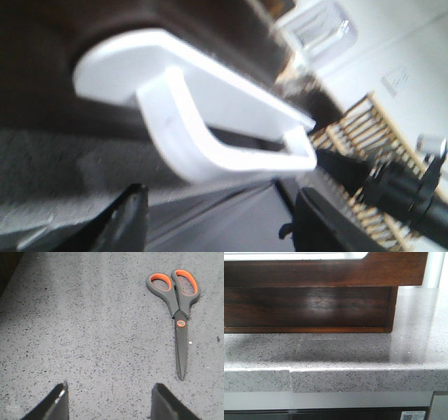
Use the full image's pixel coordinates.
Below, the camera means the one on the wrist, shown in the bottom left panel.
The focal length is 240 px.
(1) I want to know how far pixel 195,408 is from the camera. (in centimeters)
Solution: 25.0 cm
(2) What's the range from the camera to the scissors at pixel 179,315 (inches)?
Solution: 12.8 in
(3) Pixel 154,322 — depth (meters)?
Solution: 0.325 m
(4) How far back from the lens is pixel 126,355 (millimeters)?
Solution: 290 mm
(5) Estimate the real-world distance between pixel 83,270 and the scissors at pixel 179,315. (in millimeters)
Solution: 172 mm
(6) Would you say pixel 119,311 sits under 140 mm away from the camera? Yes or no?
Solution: no
